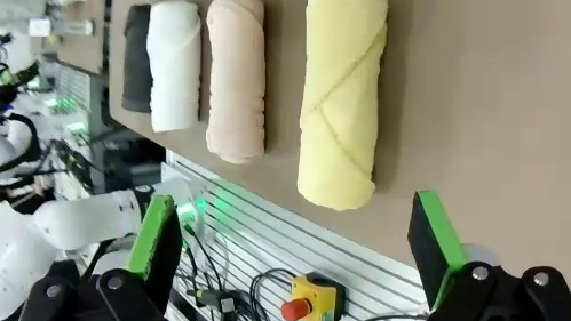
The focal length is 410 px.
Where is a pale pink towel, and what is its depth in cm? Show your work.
Pixel: (236, 131)
Edges: (211, 79), (265, 80)
Size in the image = sqrt((265 - 211)^2 + (80 - 79)^2) = 54 px
Real size ≈ 6.9 cm
Distance = focal length * real size / size in the image = 410 * 6.9 / 54 = 52.4 cm
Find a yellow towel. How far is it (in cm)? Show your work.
Pixel: (345, 10)
Edges: (304, 88), (376, 93)
Size in the image = sqrt((376 - 304)^2 + (93 - 88)^2) = 72 px
Real size ≈ 6.9 cm
Distance = focal length * real size / size in the image = 410 * 6.9 / 72 = 39.3 cm
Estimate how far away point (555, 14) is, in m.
0.285
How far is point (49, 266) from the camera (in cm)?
72.8
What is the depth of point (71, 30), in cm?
213.9
